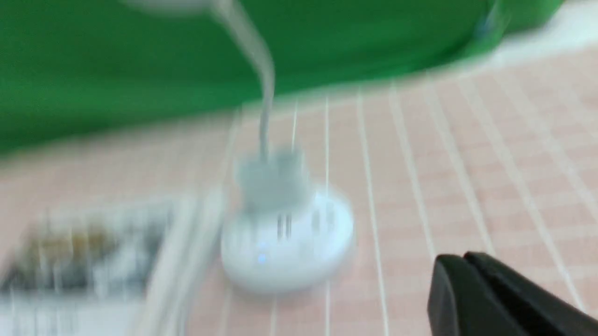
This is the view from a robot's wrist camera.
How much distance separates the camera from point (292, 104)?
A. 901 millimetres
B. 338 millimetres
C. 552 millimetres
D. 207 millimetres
C
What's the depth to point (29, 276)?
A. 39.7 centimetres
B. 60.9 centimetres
A
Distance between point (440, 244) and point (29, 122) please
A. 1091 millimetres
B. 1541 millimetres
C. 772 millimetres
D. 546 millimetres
D
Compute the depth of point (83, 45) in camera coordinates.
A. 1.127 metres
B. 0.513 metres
B
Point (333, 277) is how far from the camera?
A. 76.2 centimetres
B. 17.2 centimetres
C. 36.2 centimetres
C
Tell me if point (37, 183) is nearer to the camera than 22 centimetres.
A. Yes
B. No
B
